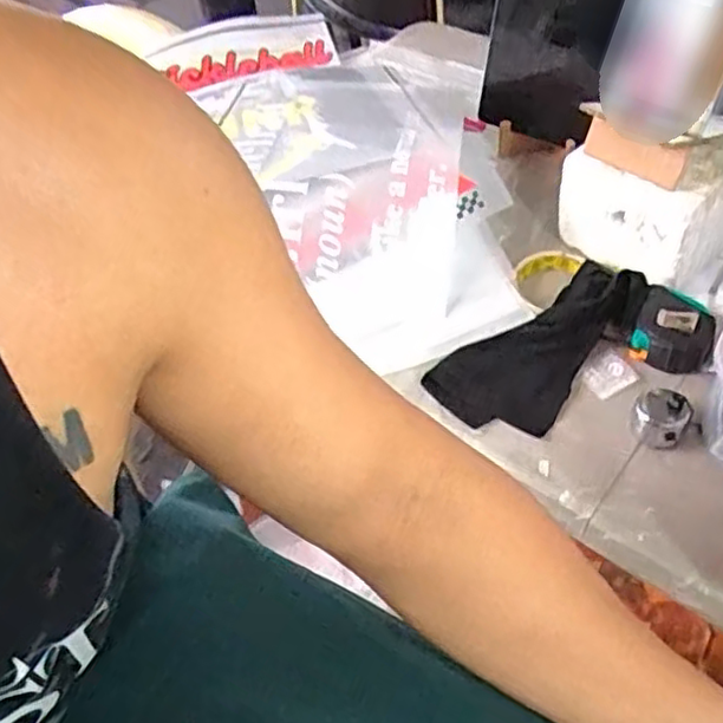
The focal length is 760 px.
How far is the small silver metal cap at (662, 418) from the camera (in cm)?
65.6
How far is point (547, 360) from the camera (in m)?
0.71
